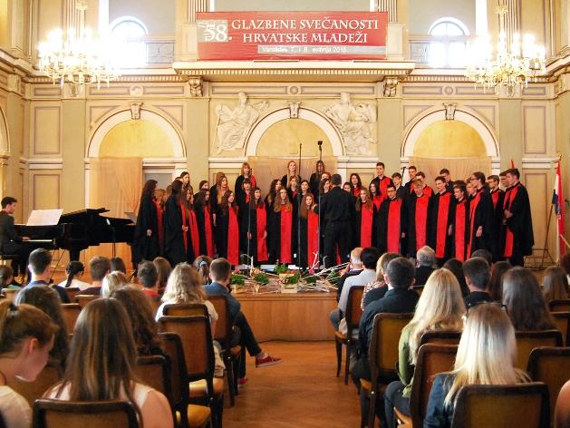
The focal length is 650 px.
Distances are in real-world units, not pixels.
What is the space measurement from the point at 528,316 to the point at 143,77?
11.8 metres

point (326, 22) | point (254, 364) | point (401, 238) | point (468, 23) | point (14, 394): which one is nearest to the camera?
point (14, 394)

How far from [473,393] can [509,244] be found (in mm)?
8273

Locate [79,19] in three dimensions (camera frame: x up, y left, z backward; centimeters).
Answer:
(412, 436, -1378)

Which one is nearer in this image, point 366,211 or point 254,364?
point 254,364

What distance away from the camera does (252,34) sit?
12906 millimetres

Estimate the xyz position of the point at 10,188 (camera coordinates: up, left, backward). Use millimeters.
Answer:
(517, 5497, -12999)

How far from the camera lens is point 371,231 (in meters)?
11.5

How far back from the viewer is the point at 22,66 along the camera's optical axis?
13.1 m

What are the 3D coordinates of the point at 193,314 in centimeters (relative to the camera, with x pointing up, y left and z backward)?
(-65, 60, -426)

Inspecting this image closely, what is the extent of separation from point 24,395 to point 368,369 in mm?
2332

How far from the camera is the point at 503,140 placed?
14.0 m

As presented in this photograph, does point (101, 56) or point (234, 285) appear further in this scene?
point (101, 56)

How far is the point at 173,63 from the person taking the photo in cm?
1309

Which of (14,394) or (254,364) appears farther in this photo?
(254,364)

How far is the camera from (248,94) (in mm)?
13896

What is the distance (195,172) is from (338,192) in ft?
12.8

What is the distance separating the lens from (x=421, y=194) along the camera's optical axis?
10831mm

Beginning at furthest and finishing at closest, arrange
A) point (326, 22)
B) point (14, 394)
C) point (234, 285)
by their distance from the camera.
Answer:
1. point (326, 22)
2. point (234, 285)
3. point (14, 394)

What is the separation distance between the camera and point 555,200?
12.8 metres

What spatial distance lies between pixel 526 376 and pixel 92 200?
12.5 metres

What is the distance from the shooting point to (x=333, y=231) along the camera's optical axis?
438 inches

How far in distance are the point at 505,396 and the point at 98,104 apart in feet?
42.1
